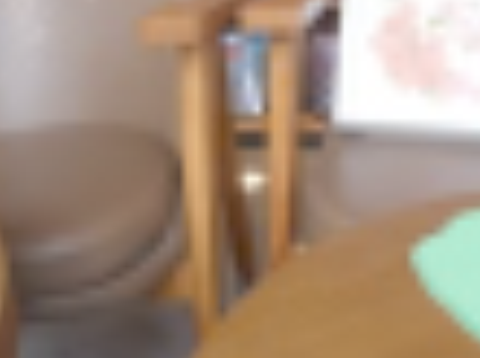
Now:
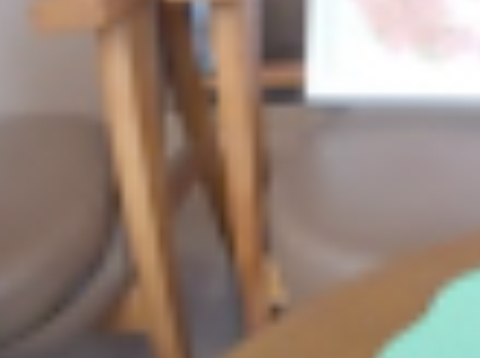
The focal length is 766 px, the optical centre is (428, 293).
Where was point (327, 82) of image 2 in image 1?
[350, 112]
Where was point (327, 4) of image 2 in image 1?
[352, 50]
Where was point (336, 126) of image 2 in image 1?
[355, 146]
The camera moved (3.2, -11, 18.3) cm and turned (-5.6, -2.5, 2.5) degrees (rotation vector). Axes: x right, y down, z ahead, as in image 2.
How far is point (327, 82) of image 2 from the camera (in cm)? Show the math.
Match in image 1: (350, 112)
Lens distortion: too large to triangulate
Estimated depth ≈ 77.5 cm
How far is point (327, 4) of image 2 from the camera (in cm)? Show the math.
Match in image 1: (352, 50)
Lens distortion: too large to triangulate
Estimated depth ≈ 77.9 cm
